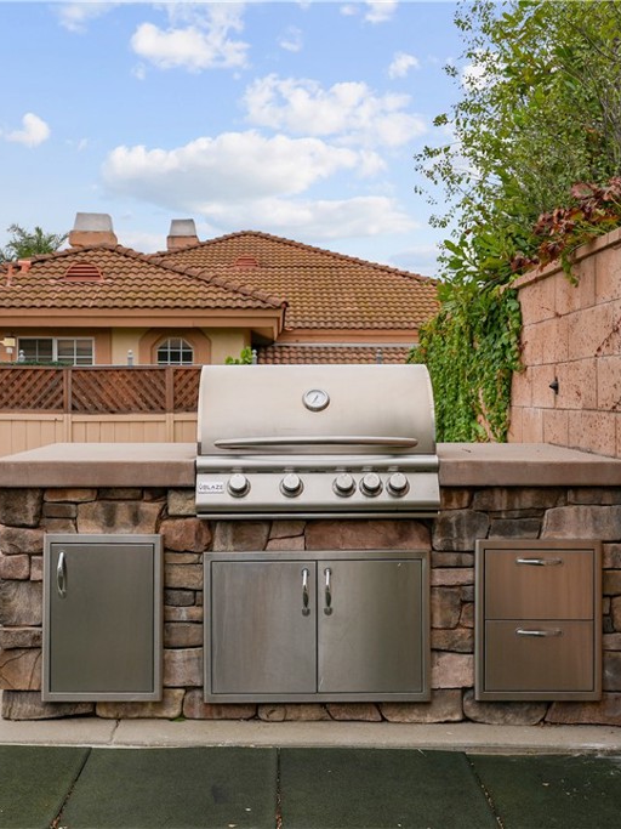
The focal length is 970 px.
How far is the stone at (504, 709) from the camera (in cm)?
340.0
